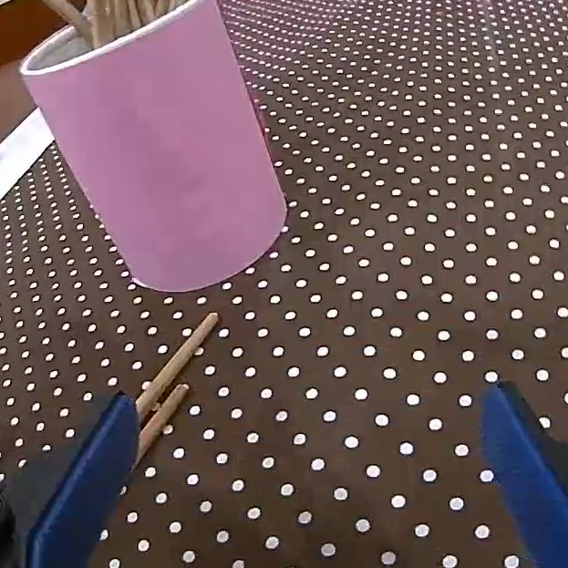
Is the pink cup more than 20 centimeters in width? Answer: No.
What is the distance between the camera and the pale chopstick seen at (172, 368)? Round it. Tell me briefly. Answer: 21 centimeters.
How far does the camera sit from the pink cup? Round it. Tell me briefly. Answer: Looks like 19 centimeters.
